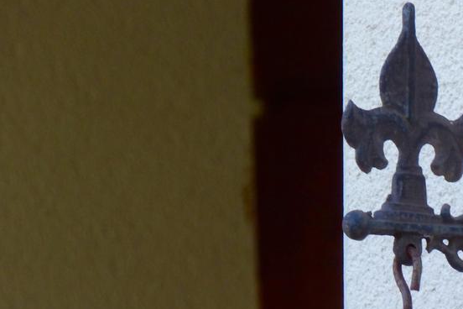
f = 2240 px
The real-world distance between the fleur-de-lis ornament @ column 407, row 128 and the metal hook @ column 414, row 280 is approximately 8.2 cm.
